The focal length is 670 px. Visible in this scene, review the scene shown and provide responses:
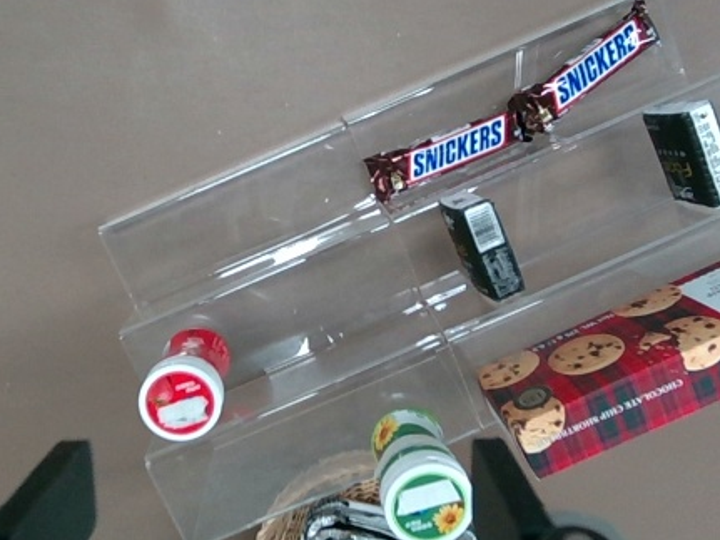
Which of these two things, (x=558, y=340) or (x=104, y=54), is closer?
(x=558, y=340)

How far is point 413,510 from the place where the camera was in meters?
0.359

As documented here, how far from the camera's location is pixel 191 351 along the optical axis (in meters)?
0.442

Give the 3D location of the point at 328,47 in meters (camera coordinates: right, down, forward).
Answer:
(-0.027, -0.189, 0.549)

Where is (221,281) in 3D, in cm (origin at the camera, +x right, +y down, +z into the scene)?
(-12.0, 1.0, 57.3)

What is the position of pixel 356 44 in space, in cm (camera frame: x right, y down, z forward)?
(-0.3, -19.2, 55.1)

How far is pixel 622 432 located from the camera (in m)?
0.391

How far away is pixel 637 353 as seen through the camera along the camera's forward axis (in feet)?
1.300

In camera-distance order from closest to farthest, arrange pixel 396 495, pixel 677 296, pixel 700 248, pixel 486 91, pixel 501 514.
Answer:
pixel 501 514 < pixel 396 495 < pixel 677 296 < pixel 700 248 < pixel 486 91

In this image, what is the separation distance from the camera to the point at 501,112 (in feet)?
1.705

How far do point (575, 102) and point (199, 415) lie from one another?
376 millimetres

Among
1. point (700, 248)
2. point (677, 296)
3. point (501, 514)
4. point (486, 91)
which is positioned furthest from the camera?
point (486, 91)

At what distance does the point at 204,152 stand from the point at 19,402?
0.276 m

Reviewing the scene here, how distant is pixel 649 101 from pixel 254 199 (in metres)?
0.350

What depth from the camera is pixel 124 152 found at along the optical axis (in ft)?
1.805

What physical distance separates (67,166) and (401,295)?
30.9cm

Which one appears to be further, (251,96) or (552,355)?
(251,96)

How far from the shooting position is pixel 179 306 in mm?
557

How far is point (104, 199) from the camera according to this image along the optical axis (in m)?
0.556

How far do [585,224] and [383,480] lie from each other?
33.9cm

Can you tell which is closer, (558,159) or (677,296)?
(677,296)

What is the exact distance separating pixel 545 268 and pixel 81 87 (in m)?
0.432

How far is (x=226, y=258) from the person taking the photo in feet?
1.886
